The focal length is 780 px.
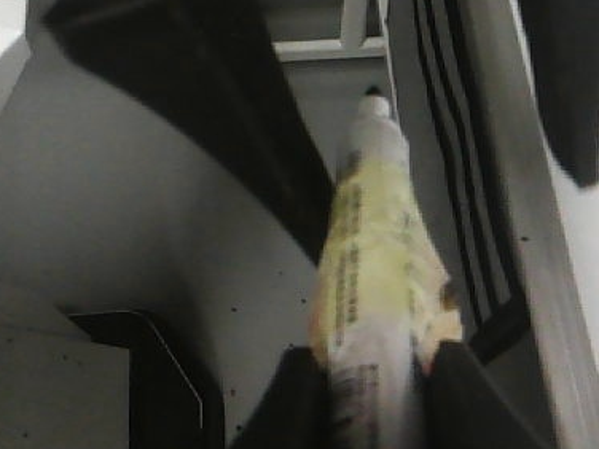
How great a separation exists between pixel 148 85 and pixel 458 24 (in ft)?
0.90

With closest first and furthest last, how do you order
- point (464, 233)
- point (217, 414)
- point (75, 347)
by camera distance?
point (464, 233), point (75, 347), point (217, 414)

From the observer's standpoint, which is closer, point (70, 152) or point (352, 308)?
point (352, 308)

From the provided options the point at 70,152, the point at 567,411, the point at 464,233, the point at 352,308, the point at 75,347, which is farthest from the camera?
the point at 70,152

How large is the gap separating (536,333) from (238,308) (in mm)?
883

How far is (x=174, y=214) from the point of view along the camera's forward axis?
121.3 centimetres

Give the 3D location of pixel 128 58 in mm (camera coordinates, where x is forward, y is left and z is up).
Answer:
(120, 26, 25)

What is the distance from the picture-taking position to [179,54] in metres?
0.12

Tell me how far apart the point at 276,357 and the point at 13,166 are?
507mm

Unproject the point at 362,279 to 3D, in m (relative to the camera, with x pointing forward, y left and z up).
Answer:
(0.123, -0.010, -0.009)

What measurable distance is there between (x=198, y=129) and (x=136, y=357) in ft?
2.86

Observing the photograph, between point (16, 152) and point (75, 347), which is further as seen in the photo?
point (16, 152)

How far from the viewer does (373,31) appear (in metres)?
1.18

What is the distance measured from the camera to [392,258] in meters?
0.13

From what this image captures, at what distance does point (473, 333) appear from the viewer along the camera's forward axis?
1.722 feet

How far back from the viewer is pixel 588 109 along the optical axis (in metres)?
0.13

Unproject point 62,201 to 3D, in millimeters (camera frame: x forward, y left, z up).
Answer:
(1226, 355, 36)

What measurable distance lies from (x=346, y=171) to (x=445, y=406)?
65 mm

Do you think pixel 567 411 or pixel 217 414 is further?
pixel 217 414

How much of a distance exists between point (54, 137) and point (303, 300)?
0.47 metres

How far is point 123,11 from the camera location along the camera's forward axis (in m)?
0.11

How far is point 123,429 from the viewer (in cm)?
87.5

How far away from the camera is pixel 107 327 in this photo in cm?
98.6
